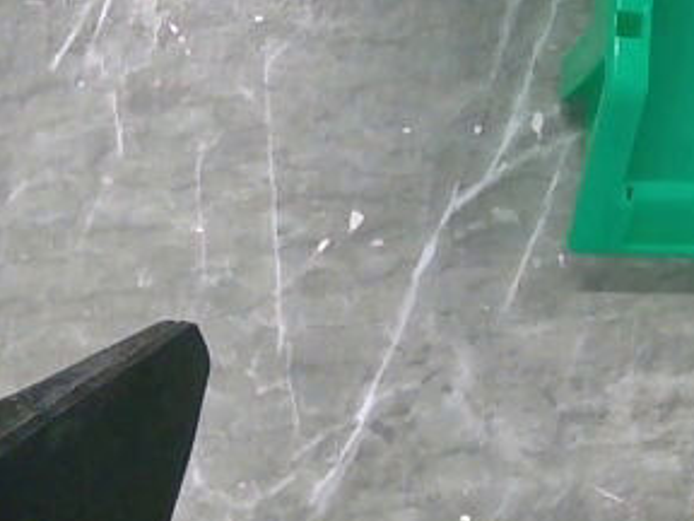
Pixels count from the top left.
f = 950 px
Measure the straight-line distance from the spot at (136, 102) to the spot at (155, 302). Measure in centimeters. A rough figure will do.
6 cm.
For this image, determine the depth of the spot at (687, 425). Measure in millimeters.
301 mm.
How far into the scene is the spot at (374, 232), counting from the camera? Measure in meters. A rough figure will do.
0.31 m.
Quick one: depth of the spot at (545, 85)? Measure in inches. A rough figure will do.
12 in.
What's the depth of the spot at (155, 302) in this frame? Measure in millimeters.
310 mm.
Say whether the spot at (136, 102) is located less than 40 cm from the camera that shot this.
Yes.
